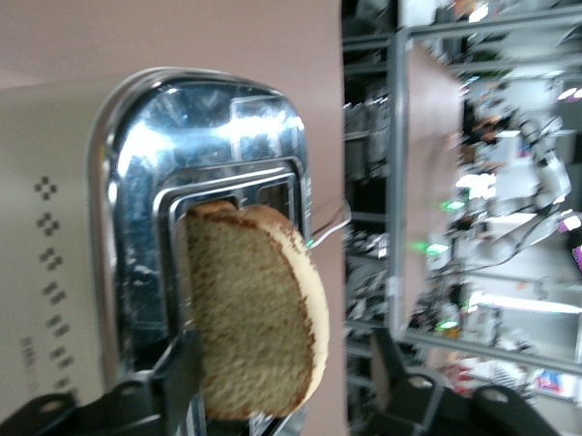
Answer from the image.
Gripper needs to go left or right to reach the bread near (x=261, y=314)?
left
